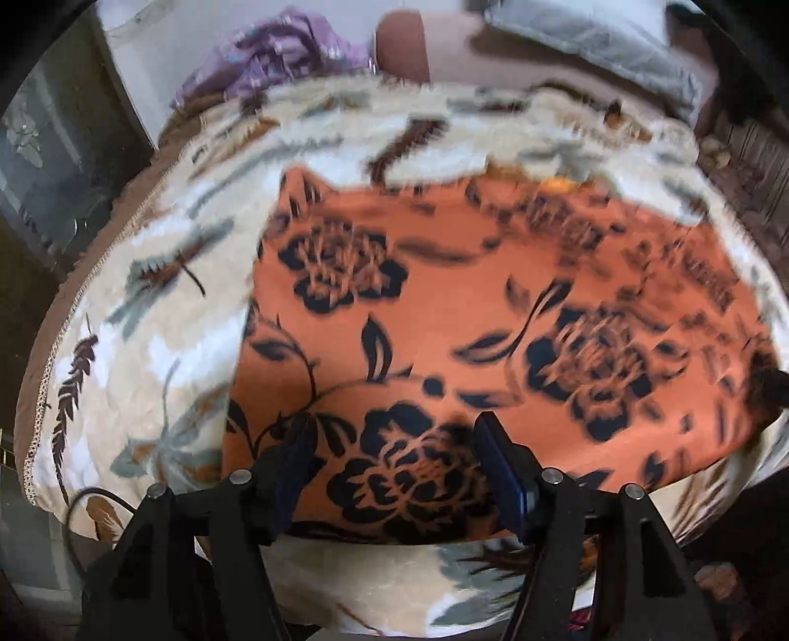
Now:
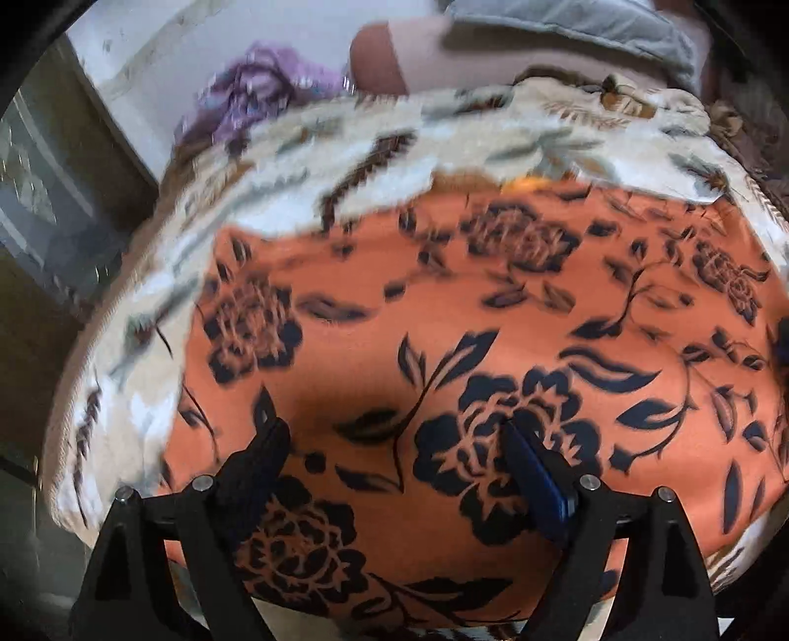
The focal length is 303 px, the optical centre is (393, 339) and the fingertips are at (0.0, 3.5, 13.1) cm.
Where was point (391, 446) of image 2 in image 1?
[505, 365]
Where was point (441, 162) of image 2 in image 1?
[486, 151]
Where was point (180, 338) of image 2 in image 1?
[232, 273]
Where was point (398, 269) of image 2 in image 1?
[486, 229]
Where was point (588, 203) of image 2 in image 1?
[609, 207]
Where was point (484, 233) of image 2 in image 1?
[537, 215]
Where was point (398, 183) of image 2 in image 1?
[441, 162]
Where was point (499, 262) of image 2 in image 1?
[553, 238]
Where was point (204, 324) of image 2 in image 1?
[280, 257]
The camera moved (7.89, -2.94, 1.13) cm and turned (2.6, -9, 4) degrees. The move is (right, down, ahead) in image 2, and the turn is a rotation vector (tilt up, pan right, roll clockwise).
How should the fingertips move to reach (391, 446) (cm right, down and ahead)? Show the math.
Match in image 1: (505, 365)
Lens distortion: small
Corrected for the turn = (505, 365) rotated by (-2.6, 9, -4) degrees = (566, 371)
Shift in x = 566 - 391 = 175 px
Pixels from centre = 566 - 393 = 173 px
Depth = (focal length * move right - pixels from centre * move ahead) / shift = (303 * 7.89 - 173 * 1.13) / 175 = (2390.67 - 195.49) / 175 = 2195.18 / 175 = 12.5 cm
Right of the camera ~ -0.1 cm
Down from the camera ~ 4.7 cm
From the fingertips = (right, down, depth) - fingertips = (-0.1, 4.7, 12.5) - (0.0, 3.5, 13.1) = (-0.1, 1.2, -0.6) cm
Between the fingers? maybe
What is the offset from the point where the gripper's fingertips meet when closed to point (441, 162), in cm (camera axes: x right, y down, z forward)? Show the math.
Match in image 1: (486, 151)
Lens distortion: too large to triangulate
Depth ~ 27.7 cm
Right of the camera ~ 5.0 cm
Down from the camera ~ -18.6 cm
From the fingertips = (right, down, depth) - fingertips = (5.0, -18.6, 27.7) - (0.0, 3.5, 13.1) = (5.0, -22.1, 14.6) cm
Between the fingers? no
